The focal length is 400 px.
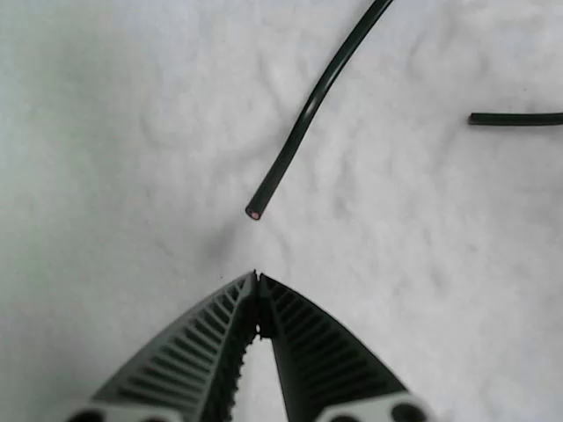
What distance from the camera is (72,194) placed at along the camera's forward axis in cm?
15.5

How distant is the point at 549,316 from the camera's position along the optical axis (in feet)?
0.440

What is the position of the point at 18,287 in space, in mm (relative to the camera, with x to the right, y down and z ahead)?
(-102, 32, 161)

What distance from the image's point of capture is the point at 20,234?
0.522ft

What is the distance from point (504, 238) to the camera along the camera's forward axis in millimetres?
134

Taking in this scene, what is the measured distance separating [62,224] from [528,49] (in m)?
0.176

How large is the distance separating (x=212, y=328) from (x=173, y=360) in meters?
0.014

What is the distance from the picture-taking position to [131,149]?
150mm

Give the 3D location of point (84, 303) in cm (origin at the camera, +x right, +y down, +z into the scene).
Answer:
(-7.3, 3.8, 15.6)

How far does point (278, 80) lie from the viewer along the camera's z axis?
14.1cm

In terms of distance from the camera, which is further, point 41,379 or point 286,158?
point 41,379

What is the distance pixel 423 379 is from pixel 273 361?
0.174 ft

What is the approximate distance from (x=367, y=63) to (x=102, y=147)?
101mm

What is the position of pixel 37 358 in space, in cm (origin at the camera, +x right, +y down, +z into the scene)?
(-9.4, 6.1, 16.0)

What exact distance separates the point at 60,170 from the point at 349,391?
133 mm

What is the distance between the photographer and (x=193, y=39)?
14.5cm

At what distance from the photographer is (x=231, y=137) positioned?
0.474ft

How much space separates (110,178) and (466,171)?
0.418 ft

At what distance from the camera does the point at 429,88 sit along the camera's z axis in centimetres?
13.4

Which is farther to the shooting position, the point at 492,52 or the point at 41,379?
the point at 41,379
